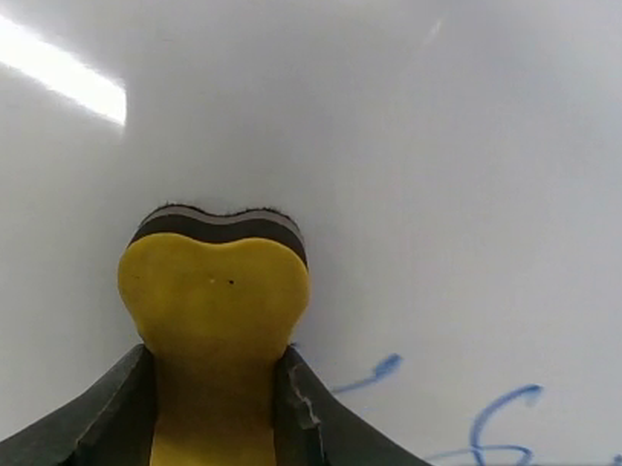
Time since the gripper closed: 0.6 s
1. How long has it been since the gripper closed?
0.6 s
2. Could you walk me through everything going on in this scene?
A dark gripper holds a yellow eraser with a dark, layered pad against a glossy, whitish surface that looks like a whiteboard. Blue marker strokes run along the lower right, and a bright reflection glares in the upper left.
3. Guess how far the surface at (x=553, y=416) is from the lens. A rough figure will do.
Somewhere near 17 centimetres.
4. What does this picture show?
It shows a gripper holding a yellow eraser over a shiny white surface with some blue scribbles on it.
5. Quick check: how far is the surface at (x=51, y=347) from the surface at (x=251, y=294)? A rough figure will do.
6 centimetres
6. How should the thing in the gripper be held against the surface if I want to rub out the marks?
Dark padded side flat, with gentle pressure.
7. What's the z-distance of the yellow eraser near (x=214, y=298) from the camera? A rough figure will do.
Looks like 13 centimetres.
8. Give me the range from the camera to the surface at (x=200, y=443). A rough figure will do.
14 centimetres from the camera.
